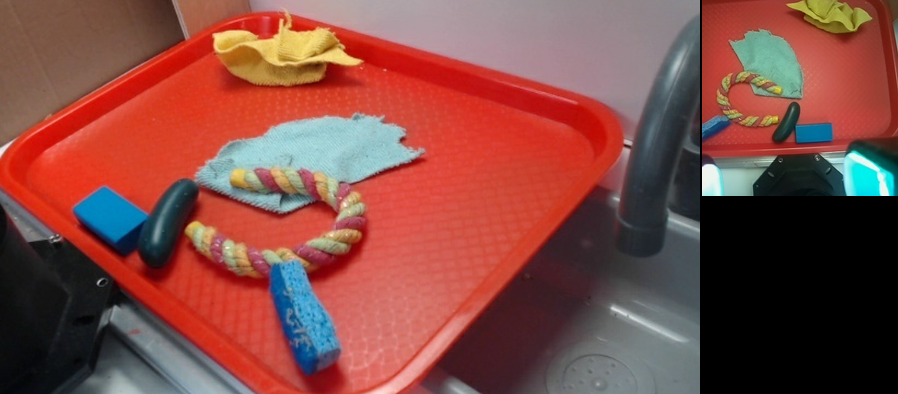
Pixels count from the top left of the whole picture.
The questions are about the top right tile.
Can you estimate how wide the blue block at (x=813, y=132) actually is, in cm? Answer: 3.0 cm
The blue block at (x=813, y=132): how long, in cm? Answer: 6.2 cm
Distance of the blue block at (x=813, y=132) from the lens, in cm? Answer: 28.4 cm
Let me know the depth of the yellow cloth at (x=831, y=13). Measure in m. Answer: 0.282 m
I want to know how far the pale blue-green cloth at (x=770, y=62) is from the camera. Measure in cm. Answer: 30.2 cm
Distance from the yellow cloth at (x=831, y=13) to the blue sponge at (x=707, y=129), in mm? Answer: 287 mm
